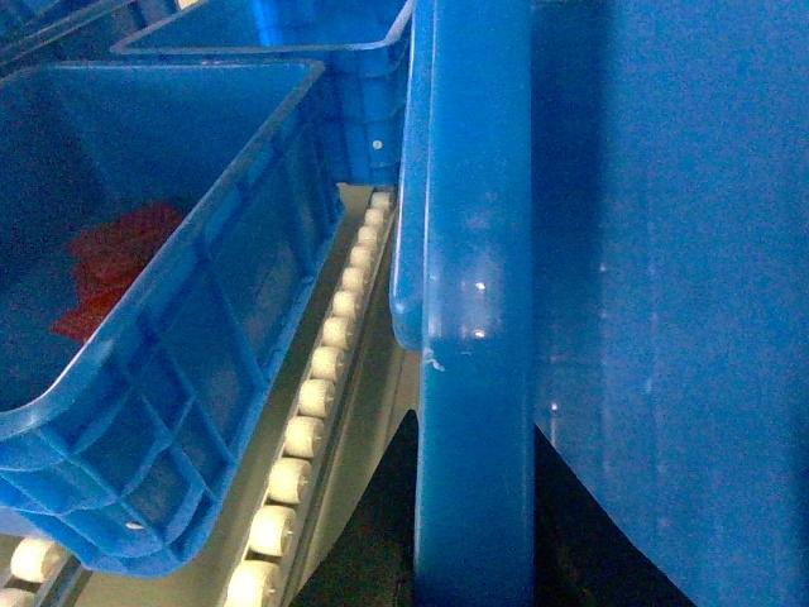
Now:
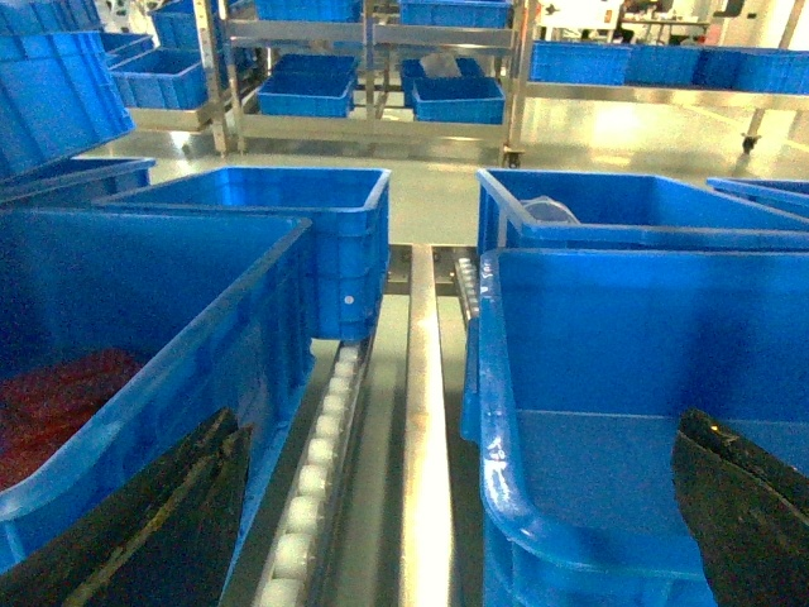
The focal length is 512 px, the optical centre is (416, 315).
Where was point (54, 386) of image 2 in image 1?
[112, 244]
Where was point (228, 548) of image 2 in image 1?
on the gripper
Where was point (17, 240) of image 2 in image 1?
[50, 98]
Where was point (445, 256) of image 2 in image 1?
hidden
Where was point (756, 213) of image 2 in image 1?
out of view
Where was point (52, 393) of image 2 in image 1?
[111, 252]
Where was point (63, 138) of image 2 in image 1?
out of view
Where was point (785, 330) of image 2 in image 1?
out of view
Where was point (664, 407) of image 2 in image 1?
hidden
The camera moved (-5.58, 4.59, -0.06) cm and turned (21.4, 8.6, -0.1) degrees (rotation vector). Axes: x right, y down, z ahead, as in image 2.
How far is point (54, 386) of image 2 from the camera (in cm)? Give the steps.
In image 1: (112, 244)
Lens distortion: small
Without the rotation = (112, 244) rotated by (-21.4, -8.6, 0.1) degrees = (-11, 441)
Disparity in x = -11 − 54 = -65 px
Pixels from centre = -11 − 416 = -427 px
Depth = (focal length × move right − pixels from centre × move ahead) / disparity = (512 × (-5.58) − (-427) × (-0.06)) / (-65) = (-2856.96 − 25.62) / (-65) = -2882.58 / (-65) = 44.3 cm
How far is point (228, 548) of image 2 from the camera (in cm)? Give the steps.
In image 1: it moves with the camera, so can't triangulate
Depth by eye ≈ 8.8 cm
